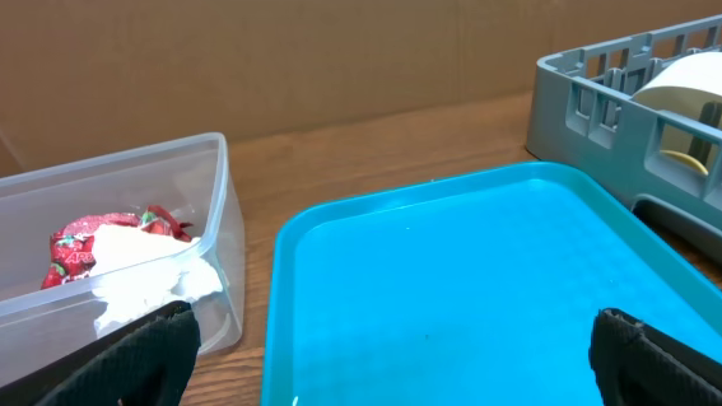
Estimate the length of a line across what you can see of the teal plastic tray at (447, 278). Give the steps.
Physical size: about 31.3 cm
Edges: (273, 286), (710, 282)
Size in the image = sqrt((710 - 273)^2 + (286 - 282)^2) = 437 px
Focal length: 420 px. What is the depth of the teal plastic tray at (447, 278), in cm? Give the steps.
Depth = focal length * physical size / size in the image = 420 * 31.3 / 437 = 30.1 cm
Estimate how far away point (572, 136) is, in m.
0.411
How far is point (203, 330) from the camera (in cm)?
27.7
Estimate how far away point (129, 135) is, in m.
0.587
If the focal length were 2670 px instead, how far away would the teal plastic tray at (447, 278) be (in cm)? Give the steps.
Depth = focal length * physical size / size in the image = 2670 * 31.3 / 437 = 191.2 cm
